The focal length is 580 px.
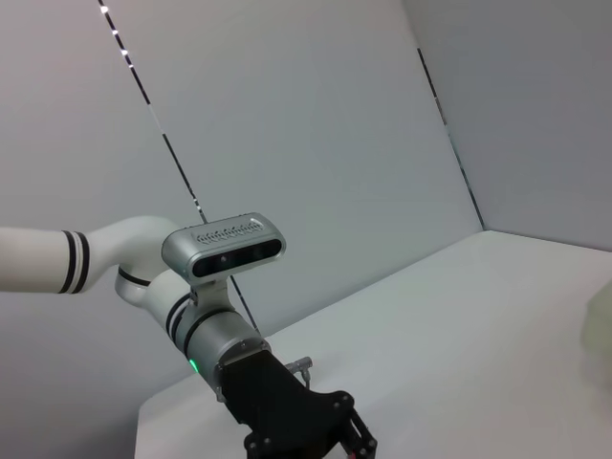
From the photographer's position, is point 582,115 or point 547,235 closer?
point 582,115

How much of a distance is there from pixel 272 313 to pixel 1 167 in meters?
0.432

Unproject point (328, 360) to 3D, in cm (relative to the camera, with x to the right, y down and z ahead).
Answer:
(2.0, 16.2, 71.8)

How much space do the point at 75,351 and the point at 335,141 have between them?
1.609ft

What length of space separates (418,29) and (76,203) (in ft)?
1.824

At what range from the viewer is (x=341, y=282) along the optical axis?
925mm

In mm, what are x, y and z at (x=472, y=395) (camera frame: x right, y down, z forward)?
(145, 149, 526)

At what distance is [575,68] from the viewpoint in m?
0.611

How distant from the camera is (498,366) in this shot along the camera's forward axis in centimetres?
55.4

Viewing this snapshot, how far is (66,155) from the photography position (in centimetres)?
80.2

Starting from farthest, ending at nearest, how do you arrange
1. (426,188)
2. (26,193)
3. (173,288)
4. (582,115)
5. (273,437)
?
(426,188) → (26,193) → (582,115) → (173,288) → (273,437)

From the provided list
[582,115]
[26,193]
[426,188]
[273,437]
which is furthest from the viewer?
[426,188]

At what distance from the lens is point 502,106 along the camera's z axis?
2.494 ft

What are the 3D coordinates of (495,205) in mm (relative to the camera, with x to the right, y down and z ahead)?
(281, -39, 891)

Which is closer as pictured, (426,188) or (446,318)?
(446,318)

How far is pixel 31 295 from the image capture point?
31.98 inches

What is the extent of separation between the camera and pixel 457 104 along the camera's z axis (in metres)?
0.864

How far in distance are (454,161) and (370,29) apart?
24.6cm

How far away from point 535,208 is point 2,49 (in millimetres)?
741

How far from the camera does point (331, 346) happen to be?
0.755 meters

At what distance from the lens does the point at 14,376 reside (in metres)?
0.824

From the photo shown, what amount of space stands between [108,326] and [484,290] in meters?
0.529

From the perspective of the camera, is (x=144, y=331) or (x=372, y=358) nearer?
(x=372, y=358)
